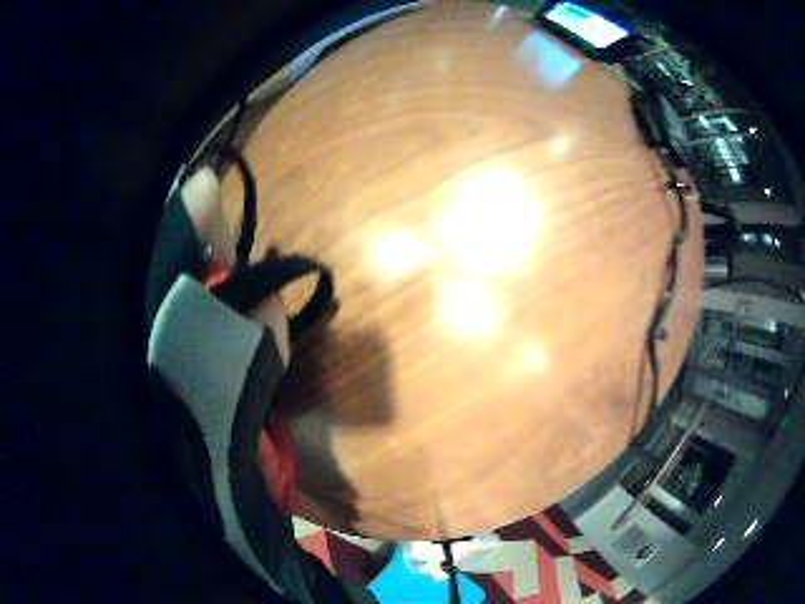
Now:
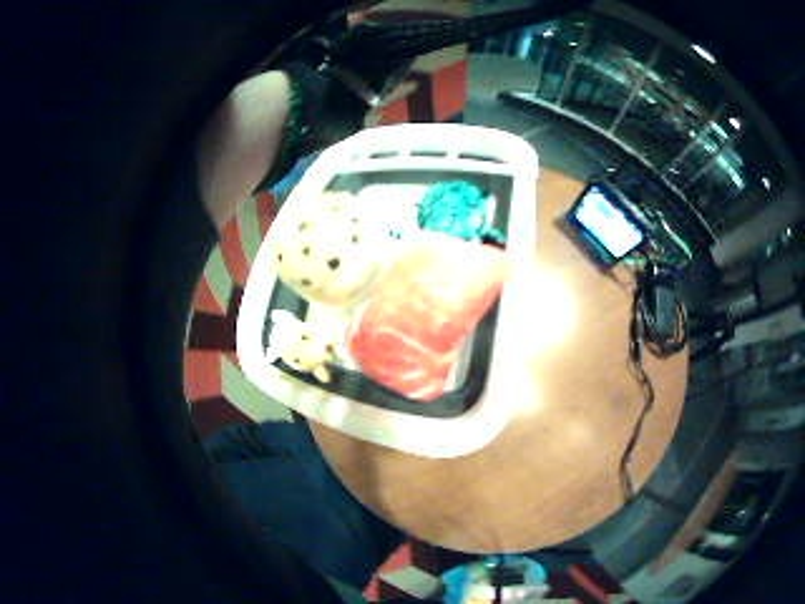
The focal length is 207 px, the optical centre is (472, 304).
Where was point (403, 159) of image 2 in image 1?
out of view
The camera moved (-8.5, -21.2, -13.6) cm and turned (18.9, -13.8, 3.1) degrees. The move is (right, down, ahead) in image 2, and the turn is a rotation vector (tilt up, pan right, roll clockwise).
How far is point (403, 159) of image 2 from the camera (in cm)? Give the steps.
Match in image 1: out of view, so can't triangulate
Estimated depth ≈ 22.6 cm
